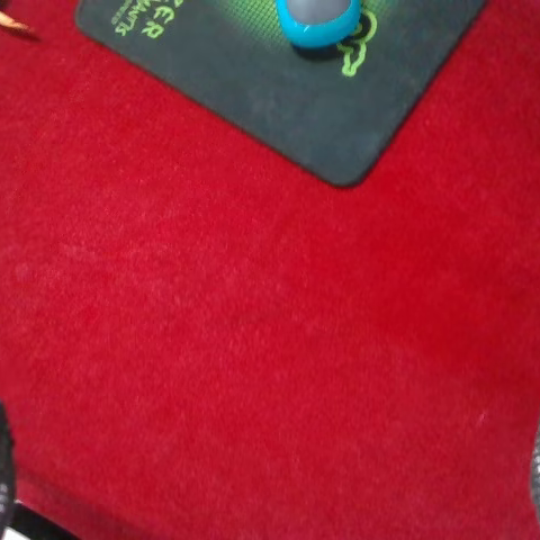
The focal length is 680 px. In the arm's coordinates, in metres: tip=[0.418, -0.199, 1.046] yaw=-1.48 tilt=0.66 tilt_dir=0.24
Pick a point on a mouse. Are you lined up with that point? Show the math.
Mouse: at (312, 23)
Spot straight below the gripper: (309, 453)
Error right in the image ≈ 0.012 m
Error up in the image ≈ 0.278 m
Image right, in the arm's axes = (cos(yaw), sin(yaw)) = (cos(-1.48), sin(-1.48)) = (0.091, -0.996)
Image up, in the arm's axes = (-sin(yaw), cos(yaw)) = (0.996, 0.091)
Move = error right × image right + error up × image up = 0.012 × (0.091, -0.996) + 0.278 × (0.996, 0.091) = (0.278, 0.013) m
New position = tip + move = (0.418, -0.199) + (0.278, 0.013) = (0.696, -0.186) m
Distance to move = √(0.278² + 0.013²) = 0.278 m
Lined up (within 0.02 m)? 0.278 ≥ 0.02, so no
